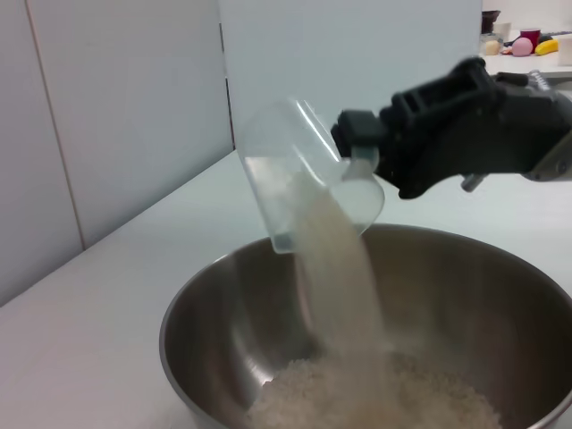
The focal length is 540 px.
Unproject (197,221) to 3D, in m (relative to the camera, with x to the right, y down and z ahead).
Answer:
(-0.099, 0.005, 0.652)

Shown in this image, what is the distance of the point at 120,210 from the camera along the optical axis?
0.68 m

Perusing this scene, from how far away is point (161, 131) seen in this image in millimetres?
747

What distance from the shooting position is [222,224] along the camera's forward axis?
0.64 m

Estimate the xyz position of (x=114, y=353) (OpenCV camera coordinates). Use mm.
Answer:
(-128, 106, 427)

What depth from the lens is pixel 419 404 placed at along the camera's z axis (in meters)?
0.34

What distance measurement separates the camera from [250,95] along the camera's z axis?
910 millimetres

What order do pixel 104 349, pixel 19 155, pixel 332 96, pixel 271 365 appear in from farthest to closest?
pixel 332 96 → pixel 19 155 → pixel 104 349 → pixel 271 365

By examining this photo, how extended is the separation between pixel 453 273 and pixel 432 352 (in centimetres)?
5.6

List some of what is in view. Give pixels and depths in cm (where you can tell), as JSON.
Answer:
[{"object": "bowl", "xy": [206, 314], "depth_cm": 34.6}, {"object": "tilted cup", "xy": [295, 171]}]

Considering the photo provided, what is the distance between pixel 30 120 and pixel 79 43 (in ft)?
0.36

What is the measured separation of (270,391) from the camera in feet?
1.19

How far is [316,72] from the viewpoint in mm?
860

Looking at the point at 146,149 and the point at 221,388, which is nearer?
the point at 221,388

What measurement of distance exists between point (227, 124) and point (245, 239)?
38.1 centimetres

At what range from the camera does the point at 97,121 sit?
629 millimetres

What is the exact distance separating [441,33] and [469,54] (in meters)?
0.05

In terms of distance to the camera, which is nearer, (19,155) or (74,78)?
(19,155)
